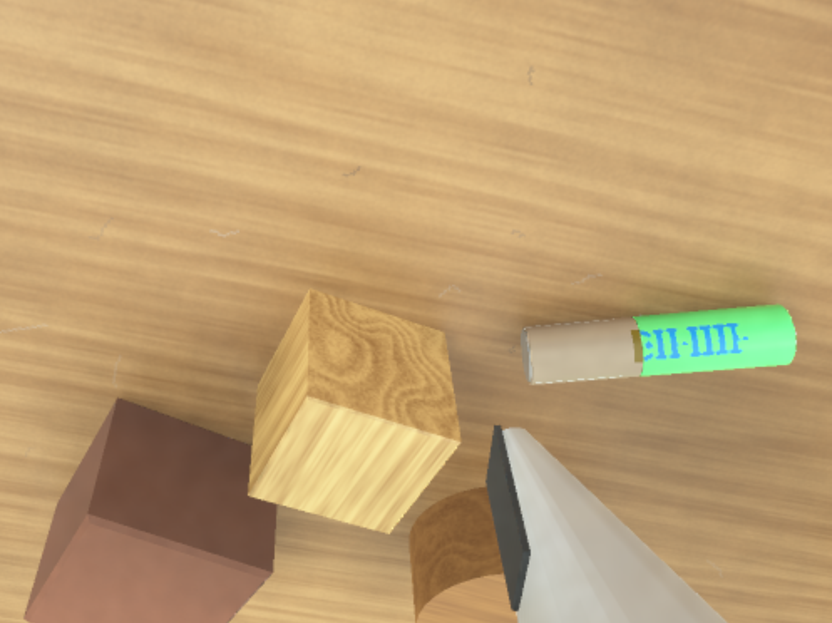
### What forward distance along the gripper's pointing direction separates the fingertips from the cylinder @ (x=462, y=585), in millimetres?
28 millimetres in the pointing direction.

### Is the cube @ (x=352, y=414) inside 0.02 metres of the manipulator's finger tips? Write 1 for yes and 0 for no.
0

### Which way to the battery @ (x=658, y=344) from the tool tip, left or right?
Looks like right.

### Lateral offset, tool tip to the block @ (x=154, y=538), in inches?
It's 0.6 inches left.

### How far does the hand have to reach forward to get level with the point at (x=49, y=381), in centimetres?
Close to 4.9 centimetres.

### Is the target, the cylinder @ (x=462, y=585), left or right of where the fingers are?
Right for the cylinder @ (x=462, y=585).

